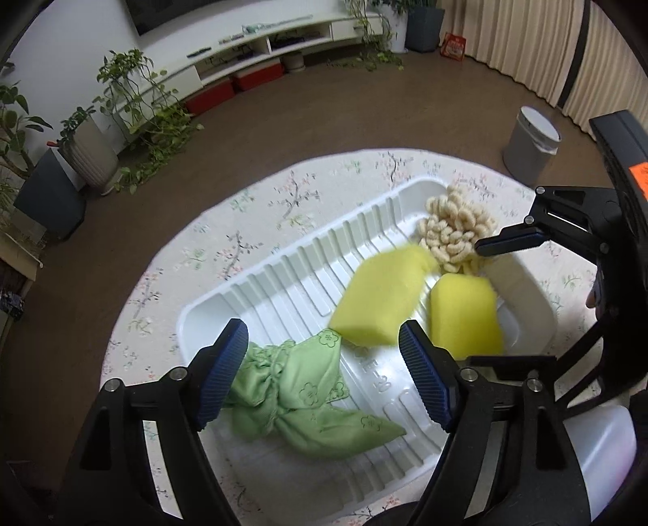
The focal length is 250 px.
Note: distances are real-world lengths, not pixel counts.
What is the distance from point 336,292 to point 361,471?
15.0 cm

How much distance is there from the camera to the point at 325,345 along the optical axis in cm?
15.1

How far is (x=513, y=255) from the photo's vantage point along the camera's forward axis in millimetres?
167

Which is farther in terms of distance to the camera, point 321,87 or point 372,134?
point 321,87

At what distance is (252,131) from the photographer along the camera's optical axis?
3.670ft

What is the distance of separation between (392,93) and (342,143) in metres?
0.611

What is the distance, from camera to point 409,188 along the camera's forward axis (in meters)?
0.219

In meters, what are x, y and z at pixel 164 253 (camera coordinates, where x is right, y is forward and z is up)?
(-0.179, 0.243, 0.006)

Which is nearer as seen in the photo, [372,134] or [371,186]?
[371,186]

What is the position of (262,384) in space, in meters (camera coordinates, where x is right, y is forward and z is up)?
(-0.034, 0.129, -0.073)

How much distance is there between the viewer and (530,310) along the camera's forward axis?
0.527ft

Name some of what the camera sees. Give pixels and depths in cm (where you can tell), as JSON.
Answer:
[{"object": "white container", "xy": [604, 457]}, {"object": "green cloth", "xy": [308, 401], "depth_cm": 12.8}, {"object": "white ribbed tray", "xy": [284, 279], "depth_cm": 20.6}, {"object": "small grey bin", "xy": [533, 142]}]

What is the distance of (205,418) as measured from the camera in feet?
0.222

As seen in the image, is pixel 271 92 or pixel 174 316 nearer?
pixel 174 316

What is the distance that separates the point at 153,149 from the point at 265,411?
5.115ft

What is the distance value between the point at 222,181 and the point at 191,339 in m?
0.944

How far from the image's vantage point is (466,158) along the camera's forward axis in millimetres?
923

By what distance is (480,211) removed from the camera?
0.557 ft
